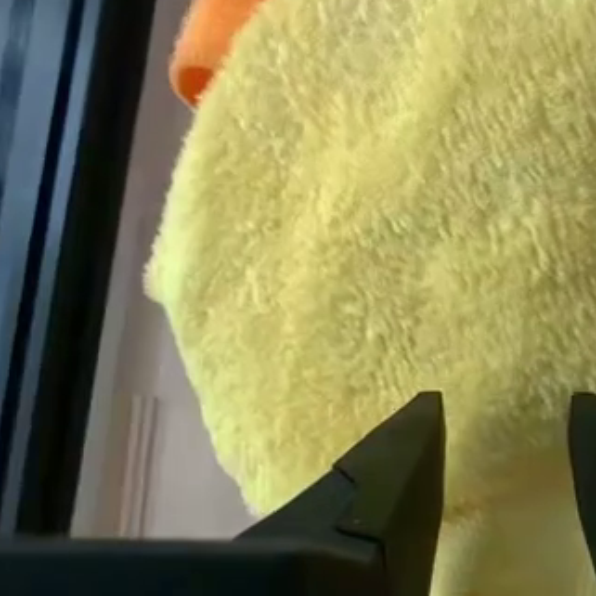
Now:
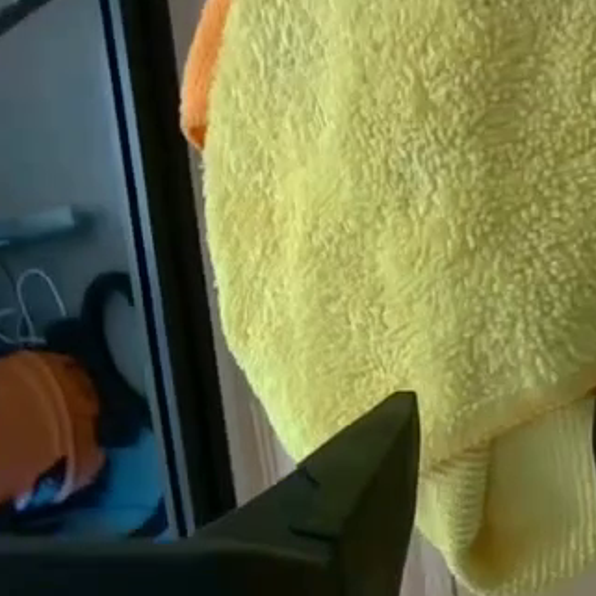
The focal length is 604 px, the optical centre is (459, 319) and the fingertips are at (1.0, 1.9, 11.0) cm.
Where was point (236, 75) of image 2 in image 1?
[283, 27]
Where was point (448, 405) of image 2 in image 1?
[480, 445]
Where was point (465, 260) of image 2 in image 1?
[547, 294]
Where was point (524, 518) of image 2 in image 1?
[518, 590]
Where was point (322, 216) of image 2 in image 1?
[364, 205]
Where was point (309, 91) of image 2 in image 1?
[381, 72]
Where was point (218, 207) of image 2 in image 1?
[206, 161]
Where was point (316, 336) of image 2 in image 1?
[314, 336]
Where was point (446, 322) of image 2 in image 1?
[506, 353]
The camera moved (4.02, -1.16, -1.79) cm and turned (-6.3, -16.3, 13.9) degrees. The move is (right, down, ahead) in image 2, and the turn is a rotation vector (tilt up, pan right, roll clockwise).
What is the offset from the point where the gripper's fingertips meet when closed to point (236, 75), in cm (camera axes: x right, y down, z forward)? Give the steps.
Match in image 1: (283, 27)
Lens distortion: small
Without the rotation = (283, 27) rotated by (6.3, 16.3, -13.9) degrees = (381, -8)
Shift in x = 381 - 236 = 145 px
Pixels from centre = 381 - 459 = -78 px
Depth = (focal length × move right - pixels from centre × move ahead) / shift = (604 × 4.02 - (-78) × (-1.79)) / 145 = (2428.08 - 139.62) / 145 = 2288.46 / 145 = 15.8 cm
Right of the camera = (x - centre x) × depth / focal length = (236 - 459) × 15.8 / 604 = -5.8 cm
Down from the camera = (y - centre y) × depth / focal length = (75 - 319) × 15.8 / 604 = -6.4 cm
Offset = (right, down, depth) - fingertips = (-5.8, -6.4, 15.8) - (1.0, 1.9, 11.0) = (-6.8, -8.3, 4.8) cm
Between the fingers? no
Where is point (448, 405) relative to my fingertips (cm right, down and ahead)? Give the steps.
Match in image 1: (480, 445)
Lens distortion: small
Without the rotation = (480, 445) rotated by (6.3, 16.3, -13.9) degrees = (679, 352)
Shift in x = 679 - 448 = 231 px
Pixels from centre = 679 - 459 = 220 px
Depth = (focal length × move right - pixels from centre × move ahead) / shift = (604 × 4.02 - 220 × (-1.79)) / 231 = (2428.08 - (-393.8)) / 231 = 2821.88 / 231 = 12.2 cm
Right of the camera = (x - centre x) × depth / focal length = (448 - 459) × 12.2 / 604 = -0.2 cm
Down from the camera = (y - centre y) × depth / focal length = (405 - 319) × 12.2 / 604 = 1.7 cm
Offset = (right, down, depth) - fingertips = (-0.2, 1.7, 12.2) - (1.0, 1.9, 11.0) = (-1.2, -0.2, 1.2) cm
Between the fingers? maybe
